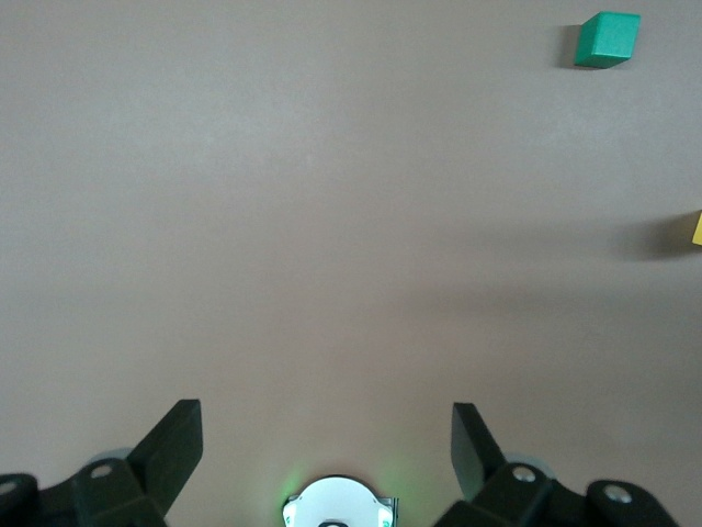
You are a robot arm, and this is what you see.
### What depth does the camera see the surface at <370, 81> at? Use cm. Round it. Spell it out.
fifty-eight centimetres

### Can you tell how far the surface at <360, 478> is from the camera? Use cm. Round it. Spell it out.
seventy-two centimetres

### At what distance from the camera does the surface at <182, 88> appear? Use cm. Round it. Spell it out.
fifty-nine centimetres

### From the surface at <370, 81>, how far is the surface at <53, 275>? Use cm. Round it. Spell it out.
fifty-six centimetres

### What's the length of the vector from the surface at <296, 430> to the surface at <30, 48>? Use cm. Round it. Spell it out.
sixty-eight centimetres

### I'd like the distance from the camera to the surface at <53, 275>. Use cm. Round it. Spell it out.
sixty-five centimetres

